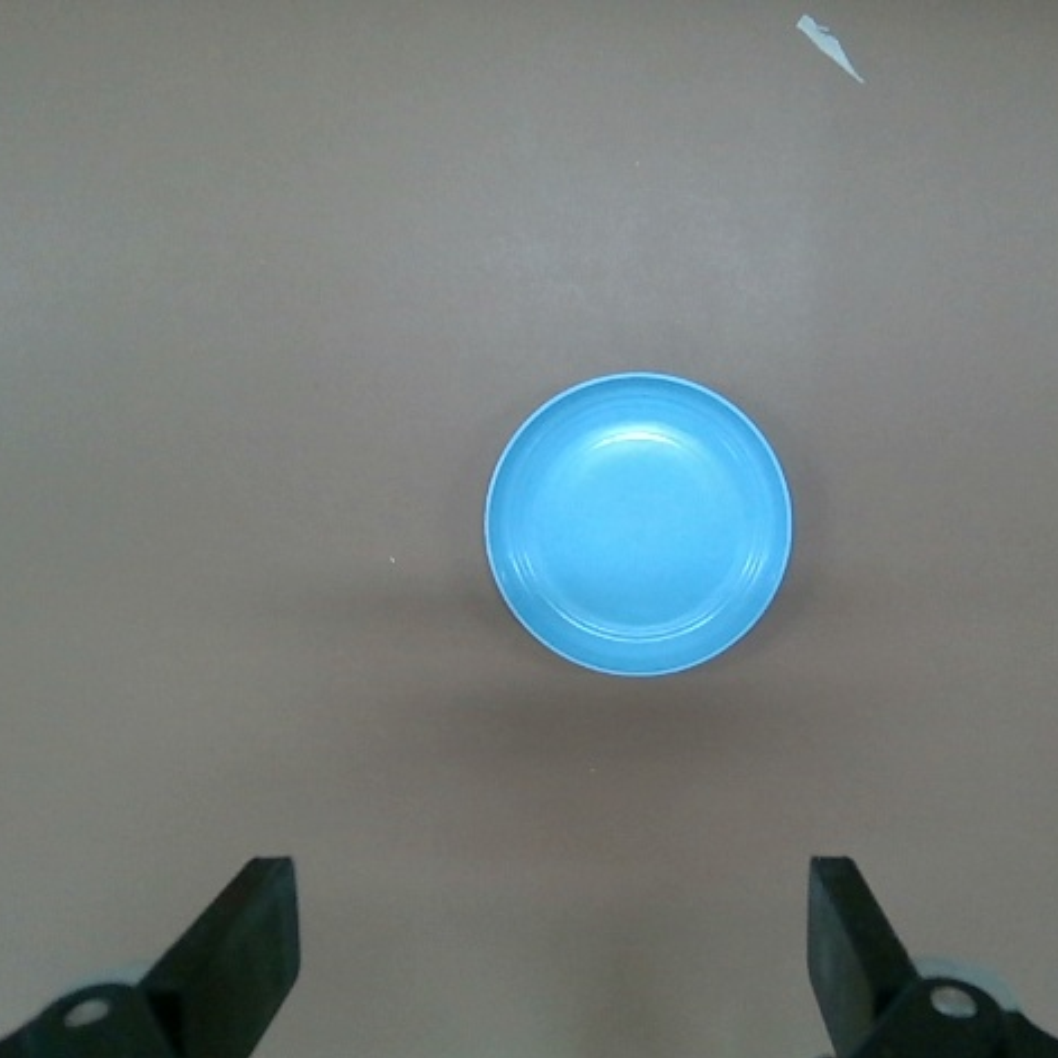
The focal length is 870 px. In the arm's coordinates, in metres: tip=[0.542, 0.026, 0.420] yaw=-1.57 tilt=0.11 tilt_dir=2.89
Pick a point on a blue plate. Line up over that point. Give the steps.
Blue plate: pixel (639, 509)
Where the gripper would land: (611, 518)
Offset right in the picture: about 0.019 m
Offset up in the picture: about 0.006 m
Picture right, in the arm's axes = (cos(yaw), sin(yaw)) = (cos(-1.57), sin(-1.57)) = (0.001, -1.000)
Picture up, in the arm's axes = (-sin(yaw), cos(yaw)) = (1.000, 0.001)
Move = offset right * picture right + offset up * picture up = 0.019 * (0.001, -1.000) + 0.006 * (1.000, 0.001) = (0.006, -0.019) m
New position = tip + move = (0.542, 0.026) + (0.006, -0.019) = (0.548, 0.007) m
Length of the move = sqrt(0.006^2 + (-0.019)^2) = 0.01992 m
Lined up to begin with (within 0.02 m)? 0.01992 < 0.02, so yes
